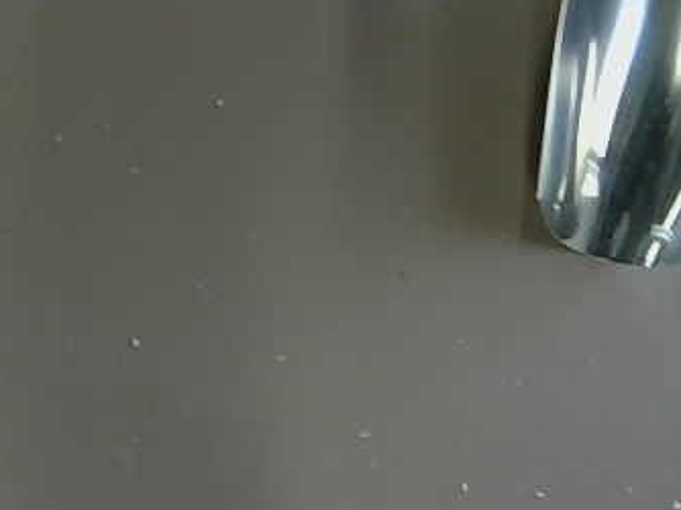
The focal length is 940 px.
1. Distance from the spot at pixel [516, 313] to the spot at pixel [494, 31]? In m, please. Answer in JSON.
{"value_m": 0.110}
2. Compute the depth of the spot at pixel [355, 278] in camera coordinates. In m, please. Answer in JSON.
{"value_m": 0.368}
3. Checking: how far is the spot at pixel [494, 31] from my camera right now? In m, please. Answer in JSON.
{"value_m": 0.367}
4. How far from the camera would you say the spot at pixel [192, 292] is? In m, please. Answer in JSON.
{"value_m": 0.366}
